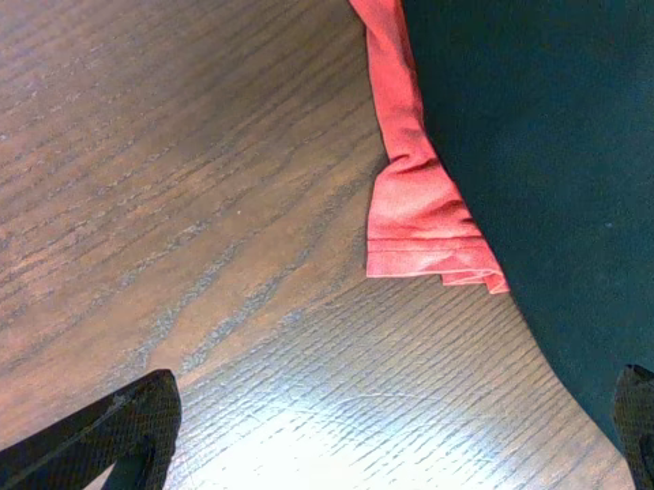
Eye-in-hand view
sideways move to the black garment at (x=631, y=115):
Right: 12.9 cm
fingers to the black garment forward along the gripper's pointing direction:
17.7 cm
up/down move to align with the black garment (tool frame):
Up: 3.5 cm
